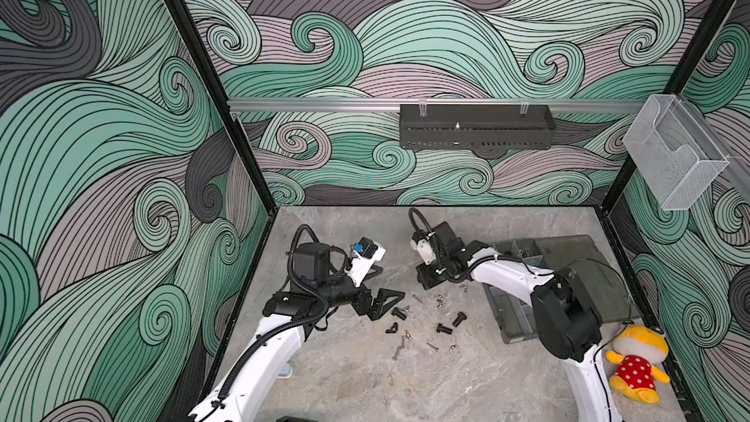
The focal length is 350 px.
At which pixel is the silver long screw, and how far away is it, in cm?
(403, 337), 92.9 cm
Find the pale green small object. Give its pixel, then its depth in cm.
(285, 373), 84.2 cm
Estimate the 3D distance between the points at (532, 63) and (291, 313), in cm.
81.7
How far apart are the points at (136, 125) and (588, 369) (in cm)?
95.5
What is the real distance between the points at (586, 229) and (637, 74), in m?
0.478
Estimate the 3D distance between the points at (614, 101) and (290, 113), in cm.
90.3
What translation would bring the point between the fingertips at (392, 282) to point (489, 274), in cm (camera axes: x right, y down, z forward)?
19.7, -2.8, -9.5
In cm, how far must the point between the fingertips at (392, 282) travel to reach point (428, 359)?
25.2
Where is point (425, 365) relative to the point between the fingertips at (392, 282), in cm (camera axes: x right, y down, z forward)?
7.5, 22.2, 10.4
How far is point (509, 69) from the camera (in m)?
0.913
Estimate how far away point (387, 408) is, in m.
0.822
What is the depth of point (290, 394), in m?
0.841
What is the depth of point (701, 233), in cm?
86.5
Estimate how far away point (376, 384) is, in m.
0.854
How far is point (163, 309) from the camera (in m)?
0.766
